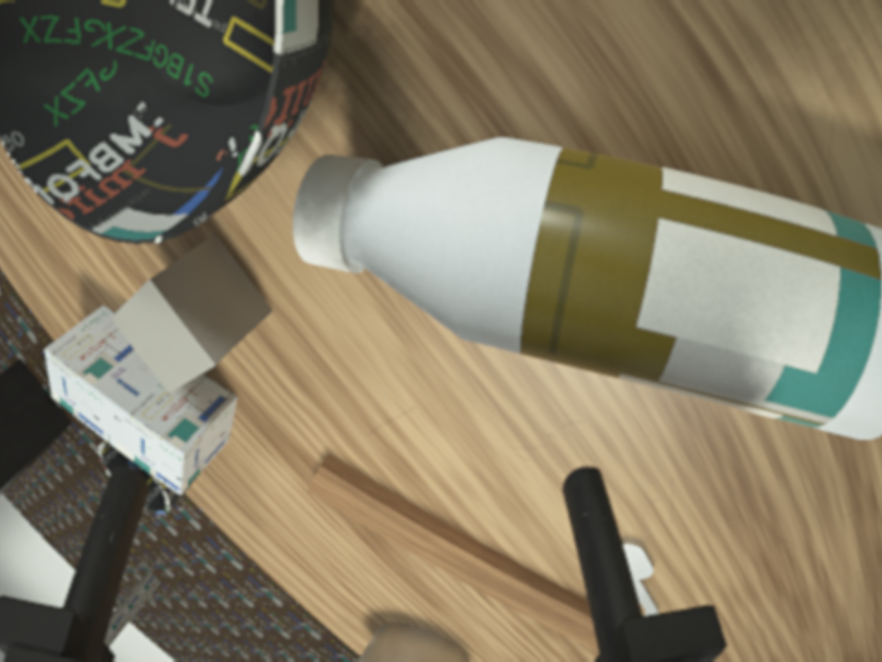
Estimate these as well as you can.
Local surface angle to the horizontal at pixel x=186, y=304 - 90°
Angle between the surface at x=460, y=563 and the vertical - 90°
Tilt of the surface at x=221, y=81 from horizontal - 0°
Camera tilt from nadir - 38°
